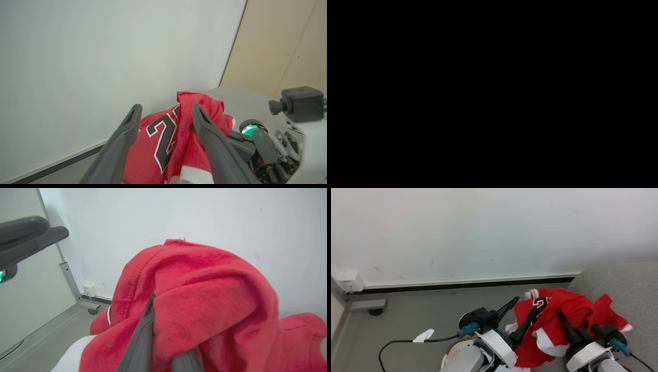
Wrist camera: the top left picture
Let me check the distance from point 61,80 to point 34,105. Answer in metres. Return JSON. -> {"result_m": 0.130}
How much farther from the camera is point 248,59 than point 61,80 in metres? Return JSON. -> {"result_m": 0.703}
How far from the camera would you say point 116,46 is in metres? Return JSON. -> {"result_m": 0.576}
